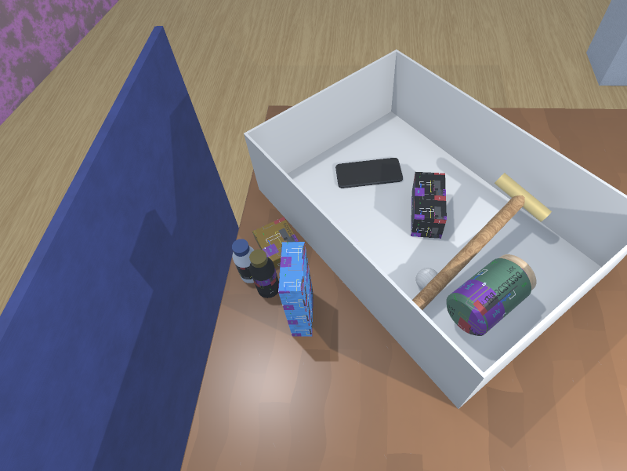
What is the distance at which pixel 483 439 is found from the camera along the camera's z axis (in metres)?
0.68

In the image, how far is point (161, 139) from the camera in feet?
3.40

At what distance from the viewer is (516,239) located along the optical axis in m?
0.88

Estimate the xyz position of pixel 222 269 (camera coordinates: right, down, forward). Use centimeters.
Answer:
(-31.2, 11.8, 152.2)

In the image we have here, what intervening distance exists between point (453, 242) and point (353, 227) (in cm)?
20.2

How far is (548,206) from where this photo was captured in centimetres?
85.5

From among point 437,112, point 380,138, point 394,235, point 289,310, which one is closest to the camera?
point 289,310

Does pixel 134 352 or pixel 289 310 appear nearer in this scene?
pixel 289 310

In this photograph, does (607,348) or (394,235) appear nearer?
(607,348)

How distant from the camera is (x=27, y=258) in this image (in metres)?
2.04

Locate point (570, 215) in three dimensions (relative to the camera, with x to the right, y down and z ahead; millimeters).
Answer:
(478, -37, 823)

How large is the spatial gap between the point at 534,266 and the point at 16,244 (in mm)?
2211

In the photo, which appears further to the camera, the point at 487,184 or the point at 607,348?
the point at 487,184

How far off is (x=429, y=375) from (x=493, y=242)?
1.002ft

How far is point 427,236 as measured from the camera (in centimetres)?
89.0

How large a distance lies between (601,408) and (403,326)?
333 mm

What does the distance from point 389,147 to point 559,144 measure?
0.38 metres

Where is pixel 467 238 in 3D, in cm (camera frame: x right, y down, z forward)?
(30.9, 0.5, 88.6)

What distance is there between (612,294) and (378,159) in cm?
52.7

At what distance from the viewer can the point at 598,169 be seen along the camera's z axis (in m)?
0.96

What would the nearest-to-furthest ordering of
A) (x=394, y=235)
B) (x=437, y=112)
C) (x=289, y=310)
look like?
(x=289, y=310) < (x=394, y=235) < (x=437, y=112)

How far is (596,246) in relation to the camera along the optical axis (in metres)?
0.81

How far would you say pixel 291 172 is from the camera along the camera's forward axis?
3.350 feet
